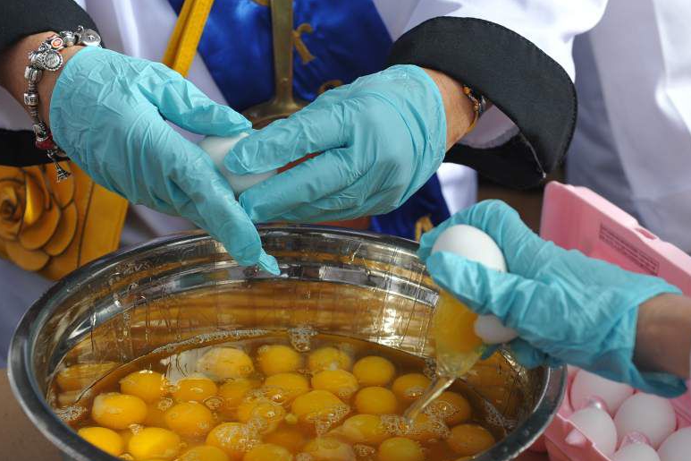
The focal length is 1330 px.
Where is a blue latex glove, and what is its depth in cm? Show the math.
Pixel: (552, 299)
Opposite edges: (431, 231), (685, 385)
Apparent size = sqrt((685 - 431)^2 + (385 - 231)^2) = 297 px
Physical size: about 18.3 cm
Depth = focal length * physical size / apparent size = 1330 * 18.3 / 297 = 81.9 cm
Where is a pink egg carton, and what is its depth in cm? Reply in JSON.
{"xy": [644, 258], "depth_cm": 110.5}
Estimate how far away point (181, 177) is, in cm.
91.1
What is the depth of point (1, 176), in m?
1.242
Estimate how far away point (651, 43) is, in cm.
137.5
